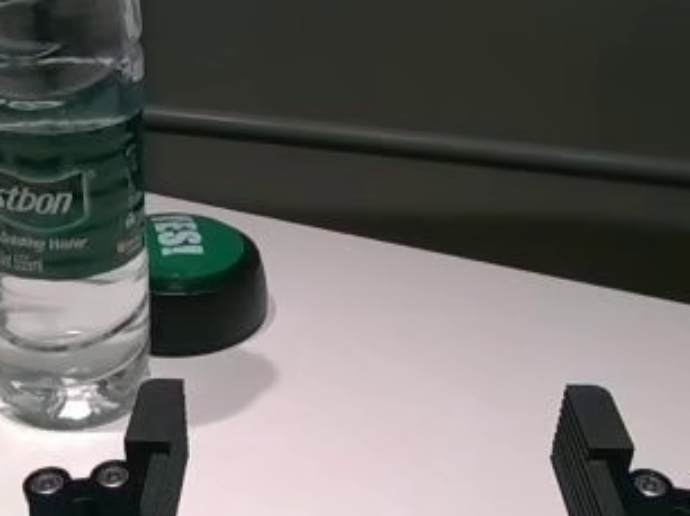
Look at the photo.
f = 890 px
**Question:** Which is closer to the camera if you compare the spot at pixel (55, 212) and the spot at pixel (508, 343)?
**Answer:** the spot at pixel (55, 212)

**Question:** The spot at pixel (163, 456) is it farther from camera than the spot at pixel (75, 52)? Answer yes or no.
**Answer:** no

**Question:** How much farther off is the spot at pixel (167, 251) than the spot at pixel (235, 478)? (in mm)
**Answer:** 78 millimetres

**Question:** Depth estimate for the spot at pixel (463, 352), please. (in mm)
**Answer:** 395 millimetres

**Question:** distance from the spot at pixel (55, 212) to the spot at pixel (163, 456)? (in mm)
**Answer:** 143 millimetres

